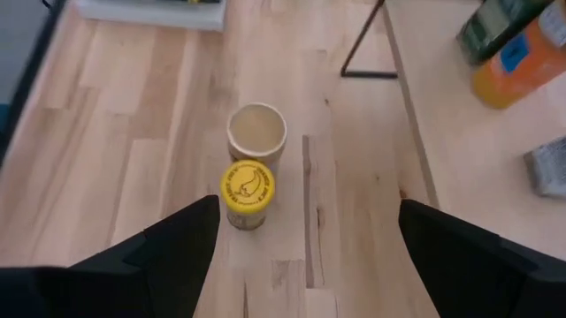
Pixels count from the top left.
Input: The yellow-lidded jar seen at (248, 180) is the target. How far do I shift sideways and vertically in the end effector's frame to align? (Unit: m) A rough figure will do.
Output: In the end effector's frame, pointing the fingers straight at the yellow-lidded jar seen at (248, 180) calls for a shift of 0.04 metres left and 0.05 metres down.
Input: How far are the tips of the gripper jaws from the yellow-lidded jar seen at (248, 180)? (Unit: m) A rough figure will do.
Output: Around 0.15 metres to the yellow-lidded jar seen at (248, 180).
